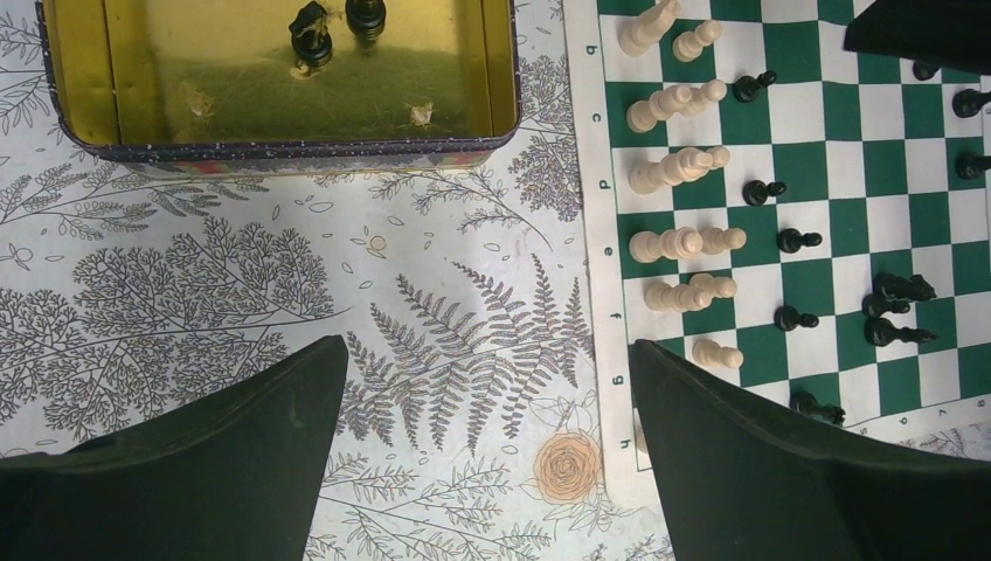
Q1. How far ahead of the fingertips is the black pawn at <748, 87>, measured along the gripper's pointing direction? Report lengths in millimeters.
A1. About 198 millimeters.

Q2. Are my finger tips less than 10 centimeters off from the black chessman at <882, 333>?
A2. Nope.

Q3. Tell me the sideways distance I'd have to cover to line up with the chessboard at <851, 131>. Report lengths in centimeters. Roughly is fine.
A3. 23 centimeters right.

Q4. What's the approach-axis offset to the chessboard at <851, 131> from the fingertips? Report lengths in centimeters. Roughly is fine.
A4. About 20 centimeters.

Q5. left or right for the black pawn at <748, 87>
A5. Right.

